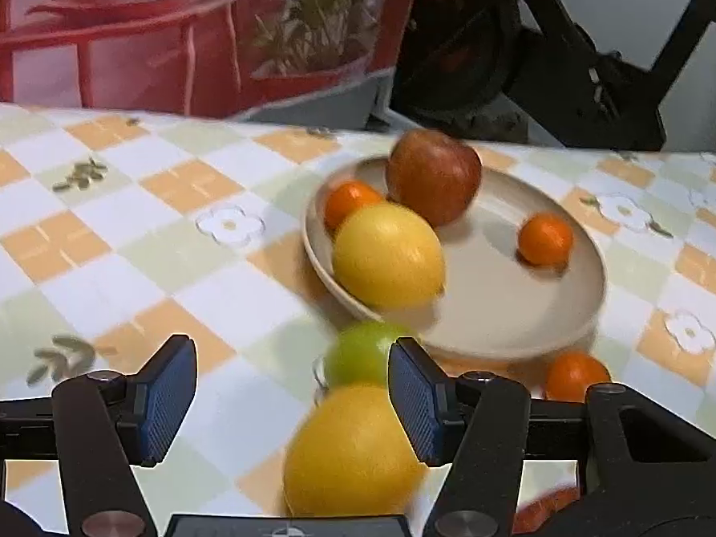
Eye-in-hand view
Prompt: Picture a shutter sliding down over the image from the top. Which gets covered first: the yellow fruit located at column 388, row 258 or the apple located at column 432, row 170?
Response: the apple

Prompt: If the robot turns its camera a little to the left, does the beige plate located at column 499, row 308 move toward the middle of the view?
Response: no

